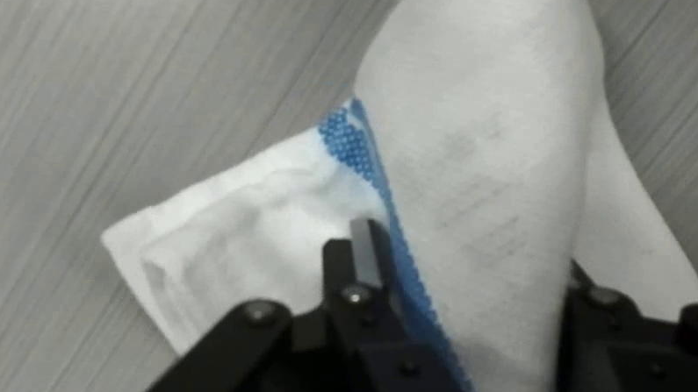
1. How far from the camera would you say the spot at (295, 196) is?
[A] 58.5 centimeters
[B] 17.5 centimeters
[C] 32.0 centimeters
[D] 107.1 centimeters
[B] 17.5 centimeters
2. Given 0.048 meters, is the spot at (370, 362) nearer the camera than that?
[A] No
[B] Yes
[A] No
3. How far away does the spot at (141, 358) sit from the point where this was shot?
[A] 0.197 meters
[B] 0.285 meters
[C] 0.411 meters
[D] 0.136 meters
[A] 0.197 meters
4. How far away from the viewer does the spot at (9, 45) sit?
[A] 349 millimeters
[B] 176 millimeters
[B] 176 millimeters
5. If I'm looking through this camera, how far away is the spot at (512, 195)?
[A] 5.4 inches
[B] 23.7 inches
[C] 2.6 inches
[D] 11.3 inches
[A] 5.4 inches
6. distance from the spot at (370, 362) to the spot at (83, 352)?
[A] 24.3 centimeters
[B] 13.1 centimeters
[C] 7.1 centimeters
[B] 13.1 centimeters
